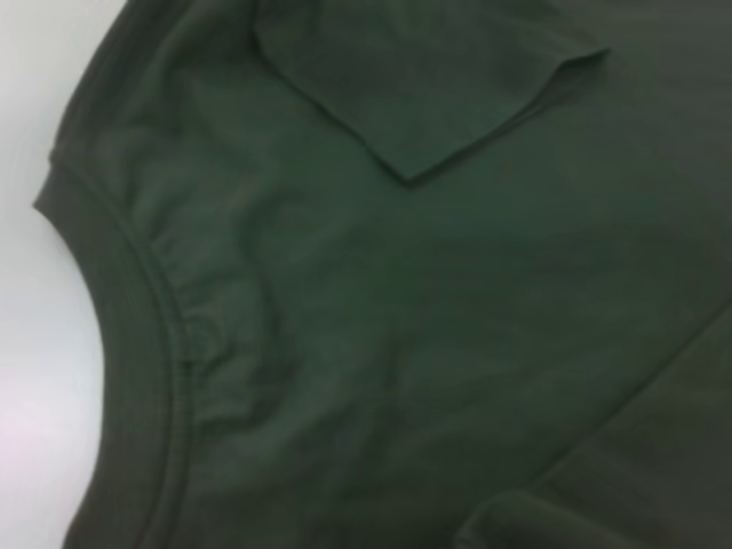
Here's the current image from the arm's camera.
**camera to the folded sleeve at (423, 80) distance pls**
38.2 cm, roughly.

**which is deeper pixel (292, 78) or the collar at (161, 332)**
Pixel (292, 78) is the more distant one.

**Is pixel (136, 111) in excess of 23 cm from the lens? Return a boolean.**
true

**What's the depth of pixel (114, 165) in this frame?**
Somewhere near 30.4 cm.

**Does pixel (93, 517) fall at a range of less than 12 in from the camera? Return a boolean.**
true

